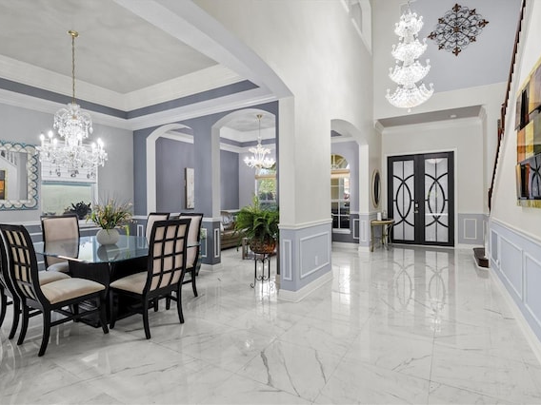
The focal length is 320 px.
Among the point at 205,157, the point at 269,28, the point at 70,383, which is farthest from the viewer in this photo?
the point at 205,157

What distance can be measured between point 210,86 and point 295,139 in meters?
2.31

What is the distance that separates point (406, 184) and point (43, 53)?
7814 millimetres

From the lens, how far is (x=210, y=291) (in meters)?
4.31

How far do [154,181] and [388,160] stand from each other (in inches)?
228

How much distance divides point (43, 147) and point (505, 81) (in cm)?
811

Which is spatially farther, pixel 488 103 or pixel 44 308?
pixel 488 103

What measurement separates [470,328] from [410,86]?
14.4ft

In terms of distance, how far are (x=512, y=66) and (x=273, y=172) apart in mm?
6780

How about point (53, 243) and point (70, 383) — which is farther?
point (53, 243)

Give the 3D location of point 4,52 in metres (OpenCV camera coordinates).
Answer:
(-3.74, -2.11, 4.44)

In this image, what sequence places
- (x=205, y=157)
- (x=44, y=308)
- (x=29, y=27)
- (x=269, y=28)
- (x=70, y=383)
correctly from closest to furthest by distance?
(x=70, y=383)
(x=44, y=308)
(x=269, y=28)
(x=29, y=27)
(x=205, y=157)

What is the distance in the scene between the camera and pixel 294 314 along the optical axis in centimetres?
345

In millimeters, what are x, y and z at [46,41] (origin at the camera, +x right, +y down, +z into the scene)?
(-2974, -2140, 4189)

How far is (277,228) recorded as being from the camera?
14.1 feet

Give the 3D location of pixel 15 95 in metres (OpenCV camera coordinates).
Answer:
(-3.81, -1.60, 4.72)

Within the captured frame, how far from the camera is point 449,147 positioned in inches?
296

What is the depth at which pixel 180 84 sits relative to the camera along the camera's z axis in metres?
5.65

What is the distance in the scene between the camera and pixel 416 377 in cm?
222

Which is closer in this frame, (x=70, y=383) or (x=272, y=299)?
(x=70, y=383)

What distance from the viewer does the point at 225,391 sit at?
2079mm

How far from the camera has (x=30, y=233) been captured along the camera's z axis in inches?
197

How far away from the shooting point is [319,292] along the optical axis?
4.21 meters
